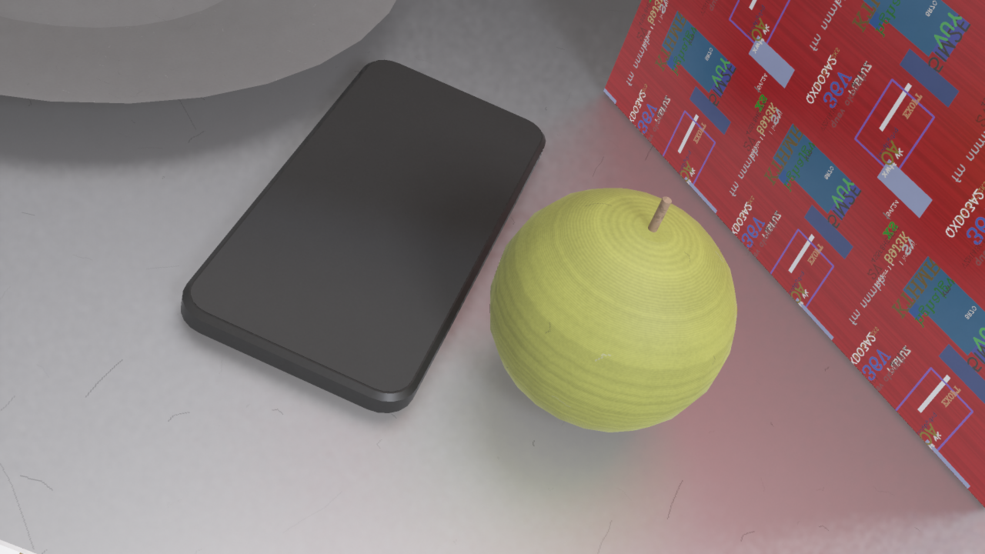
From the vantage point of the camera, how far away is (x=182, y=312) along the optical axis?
31.6 cm

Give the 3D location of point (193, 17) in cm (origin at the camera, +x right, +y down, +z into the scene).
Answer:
(-10.2, -8.9, 40.4)

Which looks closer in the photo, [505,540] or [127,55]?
[505,540]

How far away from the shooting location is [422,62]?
431 millimetres

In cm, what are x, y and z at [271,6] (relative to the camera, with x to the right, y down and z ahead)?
(-7.7, -9.5, 41.3)

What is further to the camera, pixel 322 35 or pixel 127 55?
pixel 322 35

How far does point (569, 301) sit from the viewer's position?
291mm

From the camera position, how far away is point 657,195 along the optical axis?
16.28 inches

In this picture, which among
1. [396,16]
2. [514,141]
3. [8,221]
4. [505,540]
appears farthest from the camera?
[396,16]

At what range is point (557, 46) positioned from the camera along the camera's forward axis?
463mm

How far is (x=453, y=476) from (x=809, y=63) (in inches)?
6.73

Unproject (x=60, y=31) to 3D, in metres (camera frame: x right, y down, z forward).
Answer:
(-0.139, -0.079, 0.379)

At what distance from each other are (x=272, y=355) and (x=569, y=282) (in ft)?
0.267

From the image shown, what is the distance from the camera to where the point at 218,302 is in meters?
0.315

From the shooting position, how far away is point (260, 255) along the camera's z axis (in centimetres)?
33.1

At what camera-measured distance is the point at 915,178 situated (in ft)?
1.129

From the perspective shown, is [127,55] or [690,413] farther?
[127,55]

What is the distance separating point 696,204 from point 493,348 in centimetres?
11.3

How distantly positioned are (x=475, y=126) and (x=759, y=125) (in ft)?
0.309

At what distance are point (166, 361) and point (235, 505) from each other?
47 mm

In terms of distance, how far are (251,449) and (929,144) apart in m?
0.207

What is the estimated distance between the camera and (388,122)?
388 mm

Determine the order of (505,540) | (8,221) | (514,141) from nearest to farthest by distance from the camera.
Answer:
(505,540)
(8,221)
(514,141)
